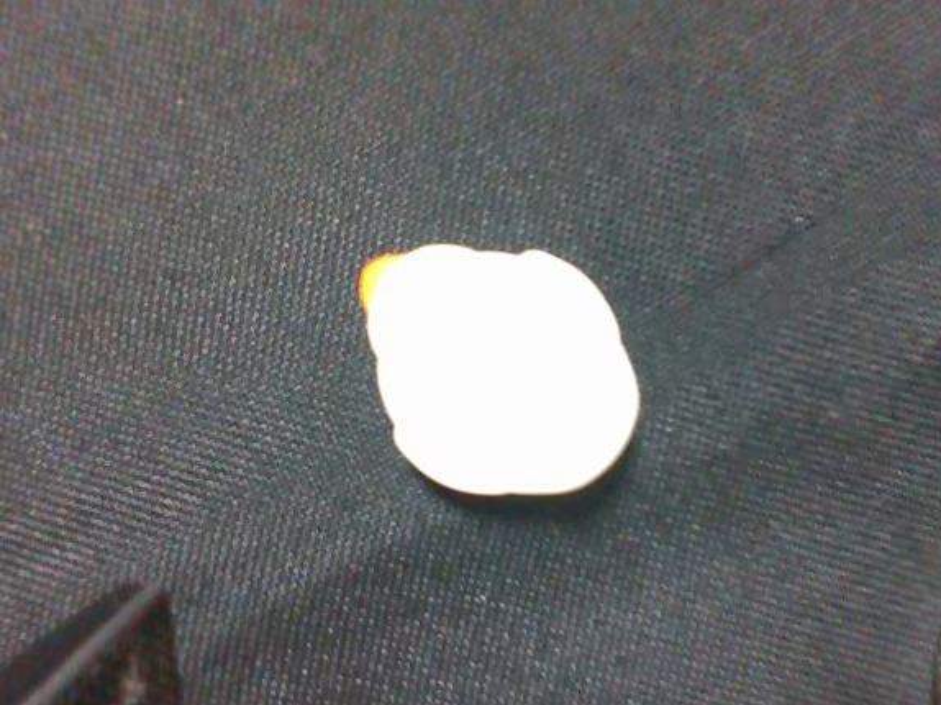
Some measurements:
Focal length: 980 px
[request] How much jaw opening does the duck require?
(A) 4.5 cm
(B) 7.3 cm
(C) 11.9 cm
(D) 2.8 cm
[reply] (A) 4.5 cm
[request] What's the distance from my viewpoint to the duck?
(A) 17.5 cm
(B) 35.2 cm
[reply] (A) 17.5 cm
